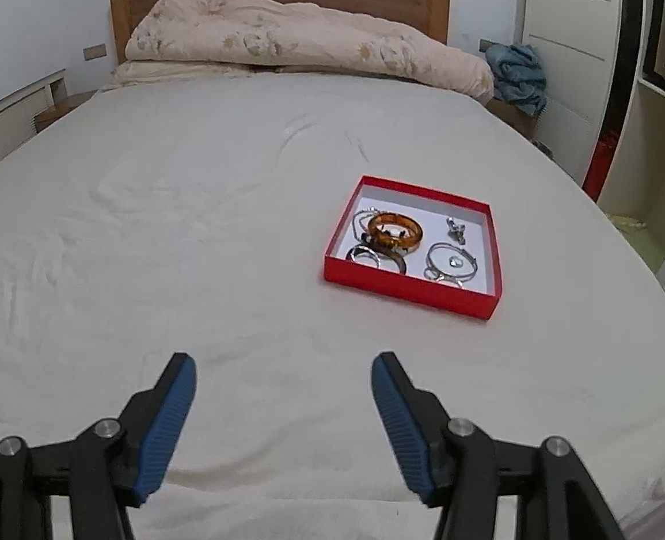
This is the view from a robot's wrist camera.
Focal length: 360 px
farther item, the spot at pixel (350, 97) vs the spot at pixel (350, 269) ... The spot at pixel (350, 97).
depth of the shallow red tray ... 14.7 inches.
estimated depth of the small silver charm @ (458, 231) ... 18.8 inches.
